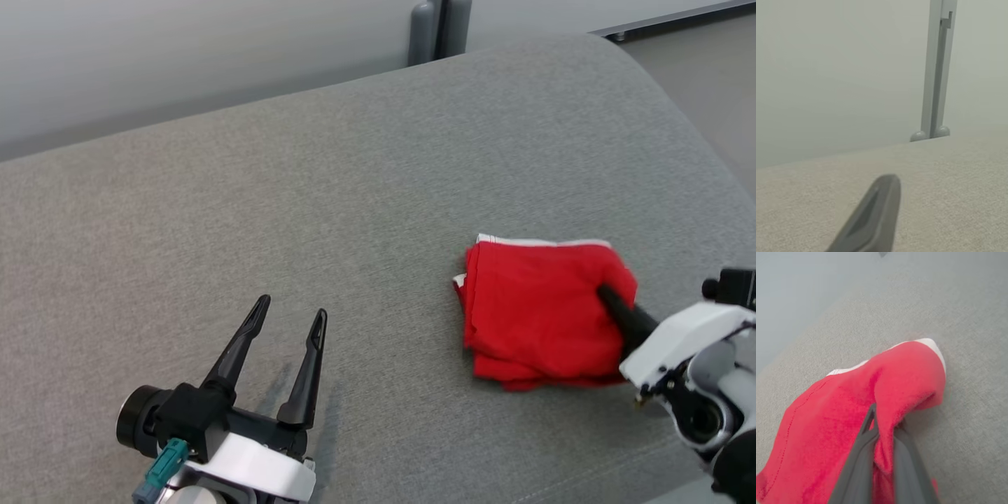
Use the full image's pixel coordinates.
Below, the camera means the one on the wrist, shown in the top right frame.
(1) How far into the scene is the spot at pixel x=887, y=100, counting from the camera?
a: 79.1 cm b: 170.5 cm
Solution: a
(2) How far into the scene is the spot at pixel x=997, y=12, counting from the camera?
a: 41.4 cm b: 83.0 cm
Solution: b
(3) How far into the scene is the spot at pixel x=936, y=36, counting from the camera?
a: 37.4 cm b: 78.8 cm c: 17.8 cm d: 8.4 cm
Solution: b
